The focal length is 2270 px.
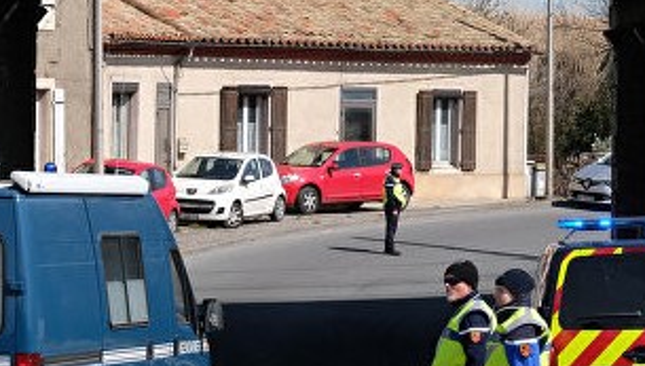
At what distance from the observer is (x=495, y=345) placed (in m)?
12.8

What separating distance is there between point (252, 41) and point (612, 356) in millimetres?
42242

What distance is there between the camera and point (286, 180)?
53024 millimetres

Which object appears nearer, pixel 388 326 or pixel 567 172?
pixel 388 326

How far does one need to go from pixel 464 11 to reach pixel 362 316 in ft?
113

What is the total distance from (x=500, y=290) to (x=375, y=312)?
20.5 meters

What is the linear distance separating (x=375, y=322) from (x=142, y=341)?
15.9 metres

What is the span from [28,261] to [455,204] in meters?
46.6

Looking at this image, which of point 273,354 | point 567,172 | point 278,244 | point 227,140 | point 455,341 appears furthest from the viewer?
point 567,172

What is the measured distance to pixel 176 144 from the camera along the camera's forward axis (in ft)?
181

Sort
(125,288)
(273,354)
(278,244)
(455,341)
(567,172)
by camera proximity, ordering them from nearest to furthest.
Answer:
(455,341), (125,288), (273,354), (278,244), (567,172)

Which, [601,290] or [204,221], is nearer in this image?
[601,290]

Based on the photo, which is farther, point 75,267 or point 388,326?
point 388,326

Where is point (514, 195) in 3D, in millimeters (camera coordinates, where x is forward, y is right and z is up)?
(62545, 5300, -349)

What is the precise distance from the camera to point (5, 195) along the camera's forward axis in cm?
1468

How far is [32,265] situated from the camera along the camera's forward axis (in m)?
14.6

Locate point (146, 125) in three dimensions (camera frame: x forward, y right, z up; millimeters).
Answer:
(54170, -4179, 1358)

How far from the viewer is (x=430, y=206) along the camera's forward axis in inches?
2357

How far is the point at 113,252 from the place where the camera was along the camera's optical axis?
15939 millimetres

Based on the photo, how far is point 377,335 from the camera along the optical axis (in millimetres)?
30438

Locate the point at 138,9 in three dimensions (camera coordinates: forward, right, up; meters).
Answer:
(55.90, -4.51, 4.25)

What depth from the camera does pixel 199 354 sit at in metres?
17.6

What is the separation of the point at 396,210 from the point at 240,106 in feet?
52.6
